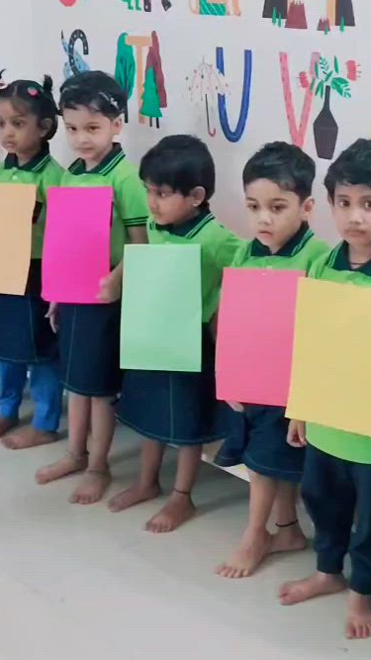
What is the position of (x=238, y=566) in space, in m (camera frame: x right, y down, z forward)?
(0.11, 0.50, 2.37)

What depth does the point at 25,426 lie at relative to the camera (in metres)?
3.14

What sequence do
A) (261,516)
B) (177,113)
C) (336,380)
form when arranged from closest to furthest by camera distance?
(336,380) → (261,516) → (177,113)

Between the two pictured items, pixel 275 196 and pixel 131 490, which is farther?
pixel 131 490

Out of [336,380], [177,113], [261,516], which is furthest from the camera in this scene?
[177,113]

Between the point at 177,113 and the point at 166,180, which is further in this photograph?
the point at 177,113

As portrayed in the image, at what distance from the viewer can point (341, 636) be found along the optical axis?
214cm

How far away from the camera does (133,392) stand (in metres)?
2.54

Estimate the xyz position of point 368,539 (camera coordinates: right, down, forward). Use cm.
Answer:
(34, 40, 209)

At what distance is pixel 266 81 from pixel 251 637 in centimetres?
123

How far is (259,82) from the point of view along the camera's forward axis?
8.46ft

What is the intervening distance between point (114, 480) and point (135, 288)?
0.64 meters

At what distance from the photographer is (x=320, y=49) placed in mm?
2414

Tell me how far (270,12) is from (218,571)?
1234 millimetres

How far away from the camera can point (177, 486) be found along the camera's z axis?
2.62m

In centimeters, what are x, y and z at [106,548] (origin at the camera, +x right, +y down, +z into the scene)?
(-17, 48, 248)

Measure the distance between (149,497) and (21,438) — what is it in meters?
0.49

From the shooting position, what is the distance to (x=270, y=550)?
8.04 feet

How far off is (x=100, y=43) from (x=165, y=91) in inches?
11.0

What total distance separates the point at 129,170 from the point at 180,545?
86 cm

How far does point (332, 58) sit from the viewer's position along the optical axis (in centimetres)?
239

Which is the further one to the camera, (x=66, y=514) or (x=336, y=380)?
(x=66, y=514)

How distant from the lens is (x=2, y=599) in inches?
90.6
